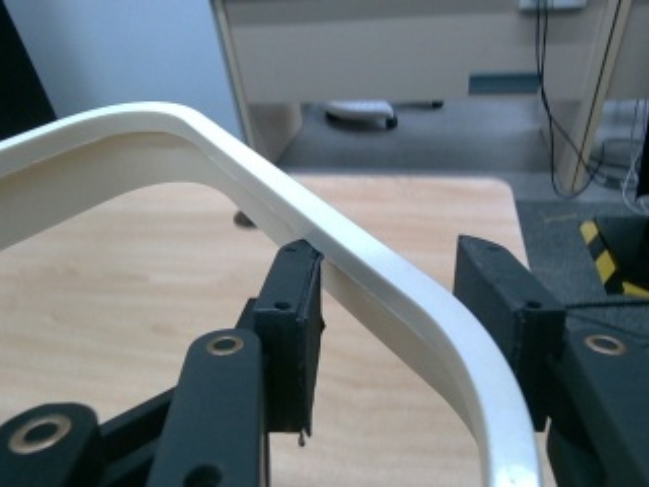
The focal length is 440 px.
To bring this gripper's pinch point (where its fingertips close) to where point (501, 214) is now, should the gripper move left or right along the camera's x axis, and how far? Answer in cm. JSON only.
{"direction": "right", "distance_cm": 15.0}

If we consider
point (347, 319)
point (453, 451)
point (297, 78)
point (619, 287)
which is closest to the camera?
point (453, 451)

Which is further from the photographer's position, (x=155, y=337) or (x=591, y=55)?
(x=591, y=55)

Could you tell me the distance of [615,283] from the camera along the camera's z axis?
1118 mm

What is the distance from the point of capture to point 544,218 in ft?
4.488

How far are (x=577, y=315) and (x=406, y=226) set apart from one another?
0.901m

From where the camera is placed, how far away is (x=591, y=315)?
1.076m

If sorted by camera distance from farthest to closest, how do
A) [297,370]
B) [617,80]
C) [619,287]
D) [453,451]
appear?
[617,80], [619,287], [453,451], [297,370]

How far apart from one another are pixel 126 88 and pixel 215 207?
1405mm

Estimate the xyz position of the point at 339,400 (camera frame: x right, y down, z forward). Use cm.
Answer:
(1.0, 9.5, 26.5)

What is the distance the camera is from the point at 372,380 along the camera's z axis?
0.274 metres

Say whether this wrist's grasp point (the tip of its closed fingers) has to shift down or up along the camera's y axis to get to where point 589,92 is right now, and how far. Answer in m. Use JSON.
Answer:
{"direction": "up", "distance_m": 0.453}

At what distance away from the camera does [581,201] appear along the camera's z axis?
141.4 centimetres

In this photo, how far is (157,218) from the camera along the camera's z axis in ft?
1.521

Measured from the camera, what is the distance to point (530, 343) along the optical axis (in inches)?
2.83

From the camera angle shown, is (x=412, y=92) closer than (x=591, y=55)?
No

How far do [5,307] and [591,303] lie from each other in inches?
46.70

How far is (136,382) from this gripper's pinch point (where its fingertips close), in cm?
24.6

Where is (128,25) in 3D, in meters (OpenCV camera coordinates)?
(-0.641, -0.718, 1.480)

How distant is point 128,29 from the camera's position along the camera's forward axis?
1487 millimetres

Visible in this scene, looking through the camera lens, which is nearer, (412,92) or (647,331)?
(647,331)

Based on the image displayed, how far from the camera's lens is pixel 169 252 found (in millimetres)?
412

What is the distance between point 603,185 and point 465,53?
69.4 centimetres

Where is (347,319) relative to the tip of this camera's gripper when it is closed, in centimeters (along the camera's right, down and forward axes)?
(0.1, 4.6, 20.6)

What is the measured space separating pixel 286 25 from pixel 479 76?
0.615 metres

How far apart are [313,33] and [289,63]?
134 millimetres

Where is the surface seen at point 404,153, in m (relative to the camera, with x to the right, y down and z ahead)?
(0.333, -0.373, 1.805)
